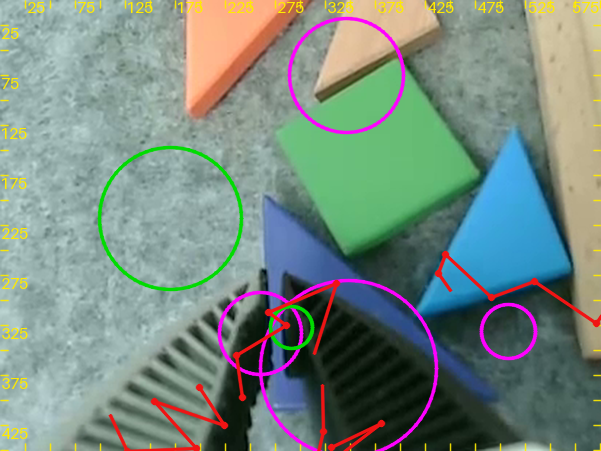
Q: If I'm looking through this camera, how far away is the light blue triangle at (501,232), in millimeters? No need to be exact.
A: That's 136 millimeters.
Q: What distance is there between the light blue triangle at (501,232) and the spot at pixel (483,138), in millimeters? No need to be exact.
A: About 30 millimeters.
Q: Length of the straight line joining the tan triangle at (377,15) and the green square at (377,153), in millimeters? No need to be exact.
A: Roughly 37 millimeters in a straight line.
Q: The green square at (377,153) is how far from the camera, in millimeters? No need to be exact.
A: I'd say 146 millimeters.
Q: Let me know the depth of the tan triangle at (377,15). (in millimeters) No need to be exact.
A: Roughly 158 millimeters from the viewpoint.
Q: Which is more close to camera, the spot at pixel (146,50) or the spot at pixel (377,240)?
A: The spot at pixel (377,240) is the nearer one.
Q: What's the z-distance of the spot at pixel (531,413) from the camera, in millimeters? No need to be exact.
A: 143 millimeters.
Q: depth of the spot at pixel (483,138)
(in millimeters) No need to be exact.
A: That's 156 millimeters.
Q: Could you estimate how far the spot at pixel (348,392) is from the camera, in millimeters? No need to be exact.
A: Roughly 95 millimeters.
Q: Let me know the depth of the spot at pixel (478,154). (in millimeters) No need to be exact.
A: Looks like 158 millimeters.
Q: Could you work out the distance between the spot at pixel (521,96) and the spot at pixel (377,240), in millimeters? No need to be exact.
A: roughly 51 millimeters
